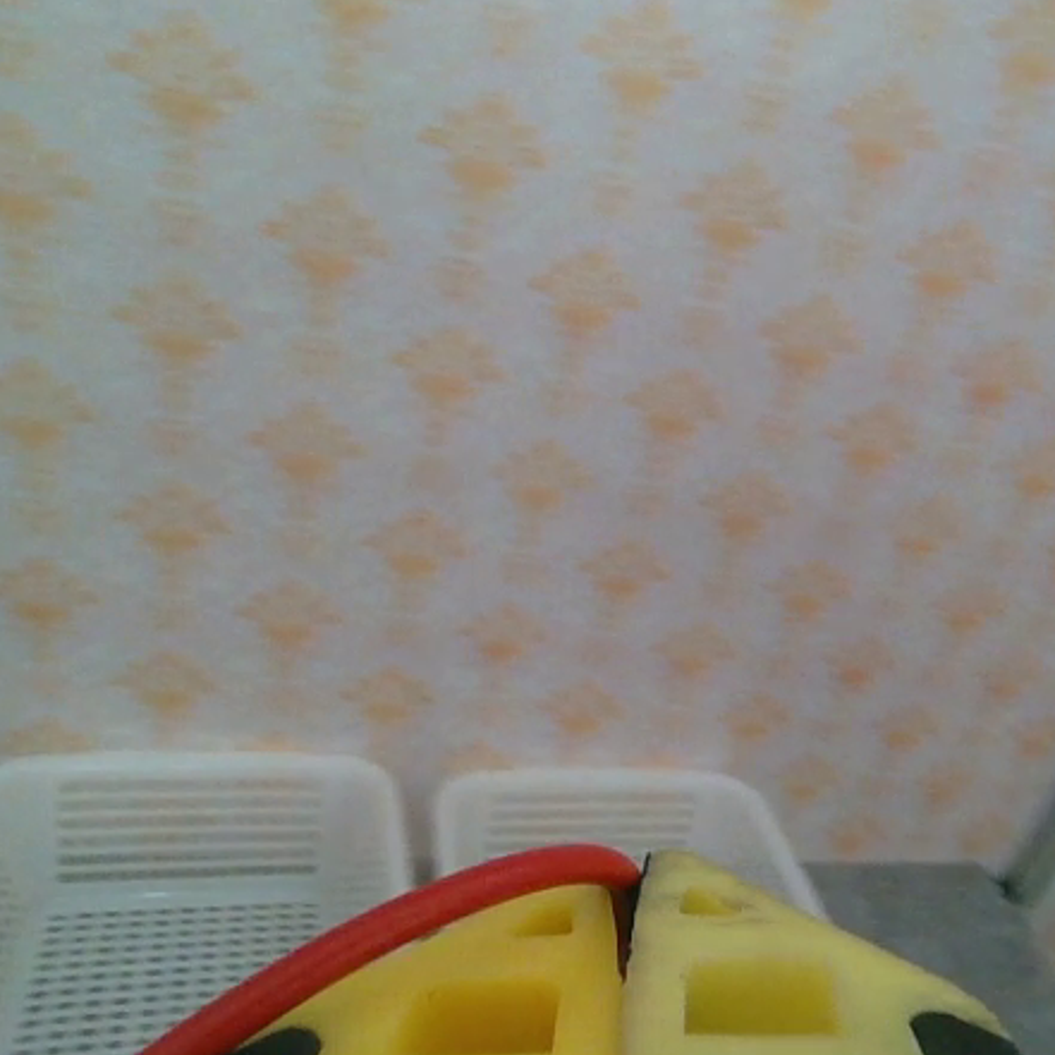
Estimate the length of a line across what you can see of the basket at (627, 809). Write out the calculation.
True size ≈ 26.8 cm
Edges: (435, 805), (789, 847)
Size in the image = sqrt((789 - 435)^2 + (847 - 805)^2) = 356 px
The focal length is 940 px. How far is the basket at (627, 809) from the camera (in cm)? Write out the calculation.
Distance from the camera = focal length * true size / size in the image = 940 * 26.8 / 356 = 70.8 cm
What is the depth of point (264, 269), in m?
0.49
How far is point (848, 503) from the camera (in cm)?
65.6
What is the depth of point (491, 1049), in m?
0.07
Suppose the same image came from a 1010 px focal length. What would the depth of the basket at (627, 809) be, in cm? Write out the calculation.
Distance from the camera = focal length * true size / size in the image = 1010 * 26.8 / 356 = 76.0 cm
